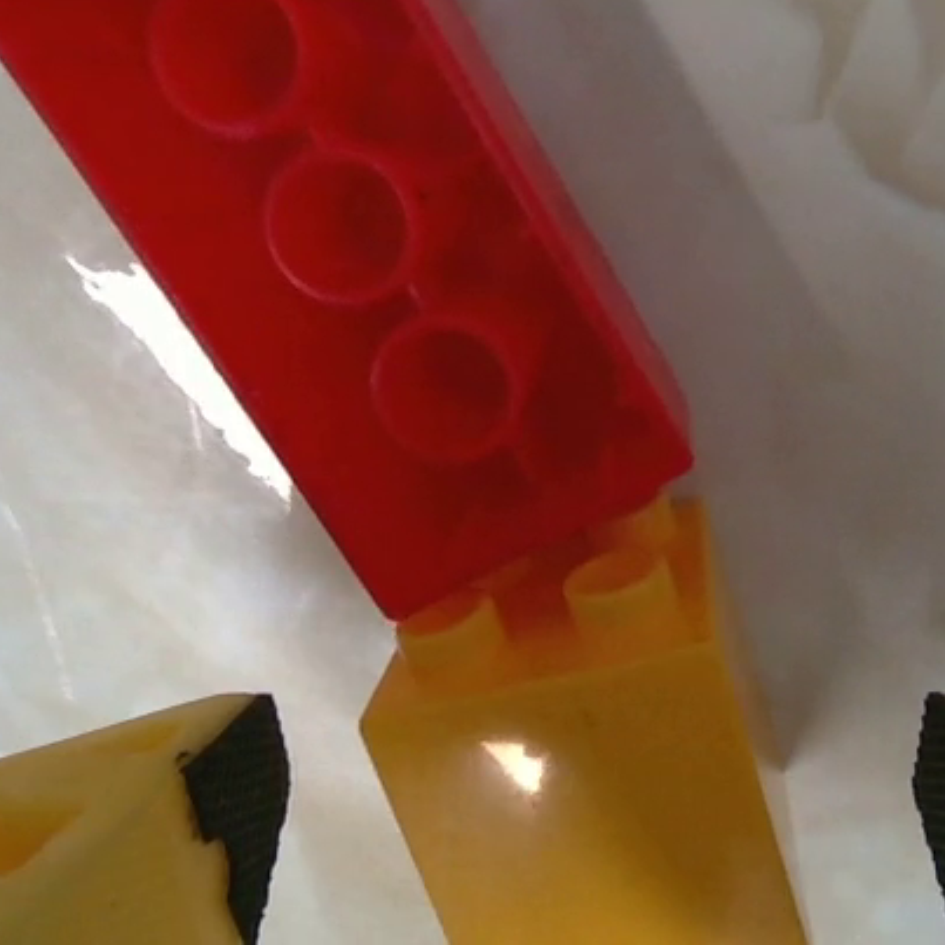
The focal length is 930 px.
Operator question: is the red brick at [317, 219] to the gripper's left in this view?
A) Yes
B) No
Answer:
A)
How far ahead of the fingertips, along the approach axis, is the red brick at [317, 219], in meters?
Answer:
0.005 meters
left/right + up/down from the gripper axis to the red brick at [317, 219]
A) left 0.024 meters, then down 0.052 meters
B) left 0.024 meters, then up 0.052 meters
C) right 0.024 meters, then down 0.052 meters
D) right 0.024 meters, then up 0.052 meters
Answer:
B)
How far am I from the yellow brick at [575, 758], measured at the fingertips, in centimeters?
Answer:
1.6 centimeters
